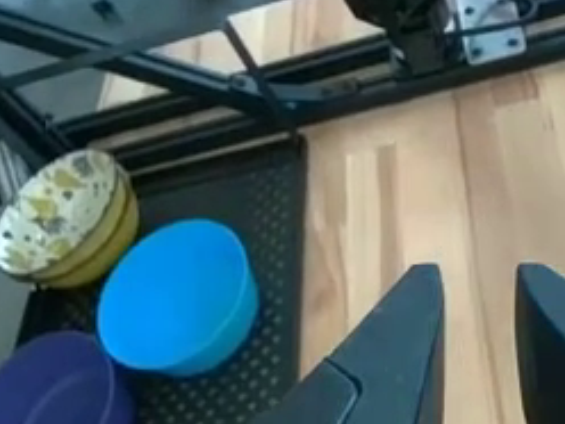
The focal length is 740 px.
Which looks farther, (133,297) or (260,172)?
(260,172)

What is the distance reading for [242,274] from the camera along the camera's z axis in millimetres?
578

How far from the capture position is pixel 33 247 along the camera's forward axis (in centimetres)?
67.3

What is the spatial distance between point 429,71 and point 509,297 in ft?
0.73

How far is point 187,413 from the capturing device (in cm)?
55.9

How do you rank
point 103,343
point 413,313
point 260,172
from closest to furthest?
point 413,313 < point 103,343 < point 260,172

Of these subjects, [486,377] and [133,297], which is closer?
[486,377]

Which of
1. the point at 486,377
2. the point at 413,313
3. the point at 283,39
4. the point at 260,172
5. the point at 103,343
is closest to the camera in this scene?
the point at 413,313

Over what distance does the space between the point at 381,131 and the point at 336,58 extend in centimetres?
9.1

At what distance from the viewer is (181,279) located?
0.61 m

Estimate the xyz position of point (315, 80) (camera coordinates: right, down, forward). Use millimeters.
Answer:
(33, -123, 695)

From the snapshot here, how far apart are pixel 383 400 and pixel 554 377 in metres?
0.03

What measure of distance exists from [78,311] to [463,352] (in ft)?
1.10

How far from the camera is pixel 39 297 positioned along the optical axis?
2.265 feet

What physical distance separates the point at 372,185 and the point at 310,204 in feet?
0.18

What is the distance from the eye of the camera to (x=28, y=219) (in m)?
0.69

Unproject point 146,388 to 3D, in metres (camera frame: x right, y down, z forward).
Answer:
(-0.097, 0.131, 0.587)

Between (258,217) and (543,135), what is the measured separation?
0.24m

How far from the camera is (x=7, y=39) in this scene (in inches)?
24.22

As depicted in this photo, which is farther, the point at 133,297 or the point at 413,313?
the point at 133,297

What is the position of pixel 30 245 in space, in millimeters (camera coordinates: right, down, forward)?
(-206, 27, 674)

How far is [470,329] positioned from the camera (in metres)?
0.50

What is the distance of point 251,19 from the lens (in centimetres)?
80.1
